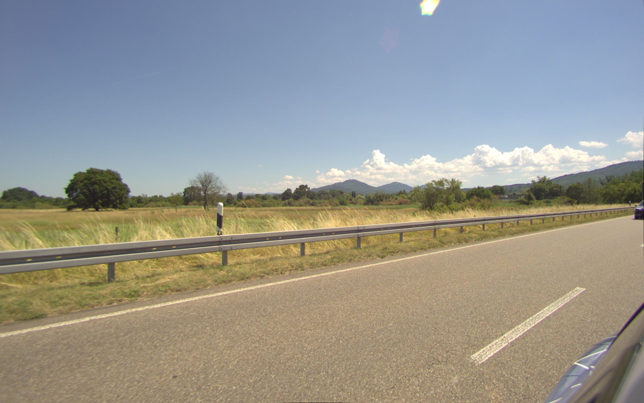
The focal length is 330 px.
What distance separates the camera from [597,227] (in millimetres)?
16972

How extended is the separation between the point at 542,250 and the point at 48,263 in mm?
11424

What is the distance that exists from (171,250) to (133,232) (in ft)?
73.9

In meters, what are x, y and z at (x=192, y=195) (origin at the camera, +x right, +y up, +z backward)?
(-28.97, 0.43, -76.68)

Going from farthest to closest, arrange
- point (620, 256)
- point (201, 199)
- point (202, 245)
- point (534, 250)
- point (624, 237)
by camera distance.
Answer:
point (201, 199), point (624, 237), point (534, 250), point (620, 256), point (202, 245)

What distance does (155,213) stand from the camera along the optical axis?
253 feet

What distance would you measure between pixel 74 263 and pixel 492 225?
15737 millimetres

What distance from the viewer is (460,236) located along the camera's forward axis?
11.8 metres

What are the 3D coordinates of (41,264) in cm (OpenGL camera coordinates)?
(-401, -93, -483)

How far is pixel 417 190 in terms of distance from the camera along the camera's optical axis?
5765cm

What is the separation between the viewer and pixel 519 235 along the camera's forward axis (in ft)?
43.9

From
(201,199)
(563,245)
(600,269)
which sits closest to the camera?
(600,269)

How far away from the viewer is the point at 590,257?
8.41 metres

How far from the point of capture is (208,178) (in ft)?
254

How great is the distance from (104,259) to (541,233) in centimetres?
1567

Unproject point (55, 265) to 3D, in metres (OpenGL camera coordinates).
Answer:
(-3.88, -0.96, -4.94)

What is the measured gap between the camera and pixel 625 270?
6952 millimetres

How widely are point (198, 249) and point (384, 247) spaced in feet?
16.9

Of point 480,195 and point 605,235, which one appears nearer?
point 605,235

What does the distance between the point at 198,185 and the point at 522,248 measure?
76111mm

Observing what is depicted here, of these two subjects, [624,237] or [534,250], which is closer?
[534,250]

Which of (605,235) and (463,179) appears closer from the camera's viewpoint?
(605,235)

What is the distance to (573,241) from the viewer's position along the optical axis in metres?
11.6
